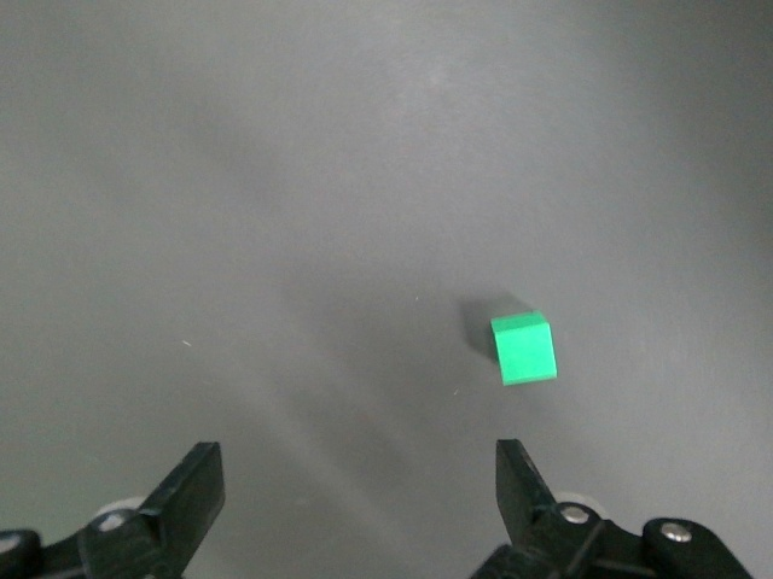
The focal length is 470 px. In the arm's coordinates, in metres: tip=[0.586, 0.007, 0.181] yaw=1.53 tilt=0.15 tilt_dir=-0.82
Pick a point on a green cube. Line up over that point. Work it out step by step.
Green cube: at (524, 349)
Going straight down, the gripper lands at: (401, 333)
Gap right in the picture ≈ 0.082 m
Gap up in the picture ≈ -0.001 m
Picture right, in the arm's axes = (cos(yaw), sin(yaw)) = (cos(1.53), sin(1.53)) = (0.041, 0.999)
Picture up, in the arm's axes = (-sin(yaw), cos(yaw)) = (-0.999, 0.041)
Move = gap right × picture right + gap up × picture up = 0.082 × (0.041, 0.999) + (-0.001) × (-0.999, 0.041) = (0.004, 0.082) m
New position = tip + move = (0.586, 0.007) + (0.004, 0.082) = (0.590, 0.089) m
Length of the move = √(0.004² + 0.082²) = 0.082 m
Lined up before the move (within 0.02 m)? 0.082 ≥ 0.02, so no
